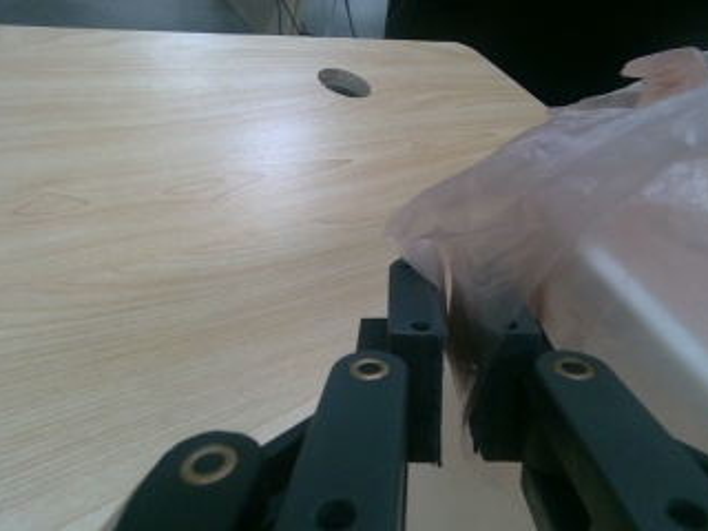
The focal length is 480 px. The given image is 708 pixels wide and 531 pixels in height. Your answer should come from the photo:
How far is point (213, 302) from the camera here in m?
0.238

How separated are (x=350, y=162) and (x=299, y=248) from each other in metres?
0.102

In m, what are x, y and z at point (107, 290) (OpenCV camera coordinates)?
(-0.112, 0.012, 0.227)

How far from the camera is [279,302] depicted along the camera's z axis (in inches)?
9.81

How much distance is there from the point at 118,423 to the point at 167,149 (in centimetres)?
17.7

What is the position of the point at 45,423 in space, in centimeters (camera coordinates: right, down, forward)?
(-11.2, 5.8, 18.3)

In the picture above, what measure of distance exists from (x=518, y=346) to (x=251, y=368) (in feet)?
0.536

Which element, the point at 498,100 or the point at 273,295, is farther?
the point at 498,100

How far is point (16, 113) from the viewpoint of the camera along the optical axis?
29.0cm

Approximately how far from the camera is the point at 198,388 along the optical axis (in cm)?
20.7

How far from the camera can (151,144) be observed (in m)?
0.304

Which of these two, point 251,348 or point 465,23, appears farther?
point 465,23

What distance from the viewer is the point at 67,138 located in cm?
28.7

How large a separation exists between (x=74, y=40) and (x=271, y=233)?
221 mm

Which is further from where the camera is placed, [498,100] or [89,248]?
[498,100]

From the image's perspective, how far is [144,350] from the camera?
0.212m

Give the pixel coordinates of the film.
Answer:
[545,222]

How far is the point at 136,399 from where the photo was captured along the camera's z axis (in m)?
0.197
